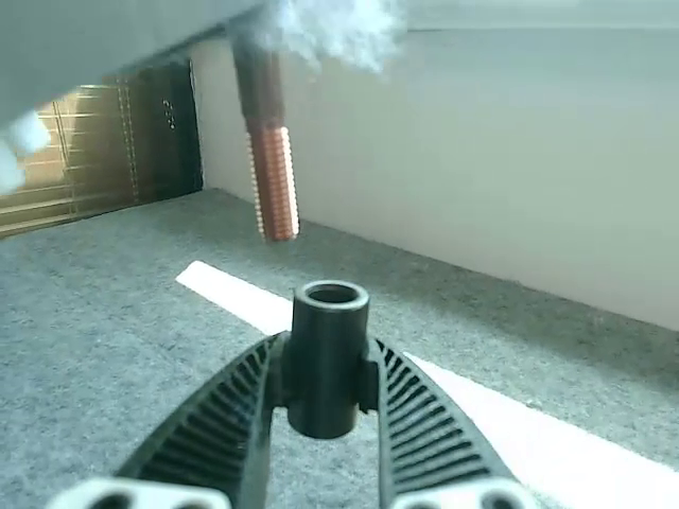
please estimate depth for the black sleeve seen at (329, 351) 11.2 centimeters.
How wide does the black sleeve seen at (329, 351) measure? 1.9 centimeters.
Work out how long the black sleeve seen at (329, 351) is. 3.9 centimeters.
